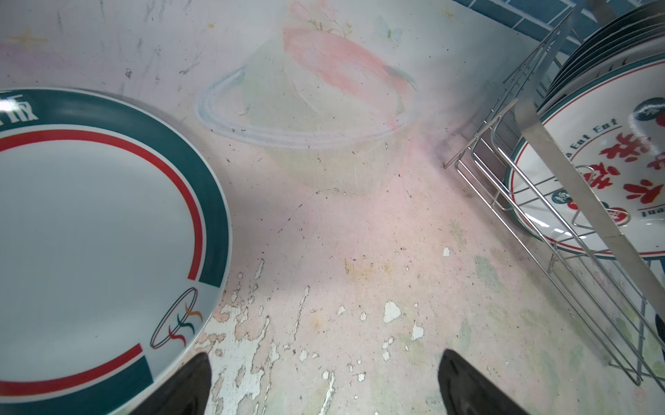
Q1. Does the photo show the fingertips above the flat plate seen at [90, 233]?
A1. No.

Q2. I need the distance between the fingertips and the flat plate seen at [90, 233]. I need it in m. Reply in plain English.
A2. It's 0.186 m.

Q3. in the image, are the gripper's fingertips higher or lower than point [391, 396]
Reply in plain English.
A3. In the image, the gripper's fingertips appear higher than point [391, 396].

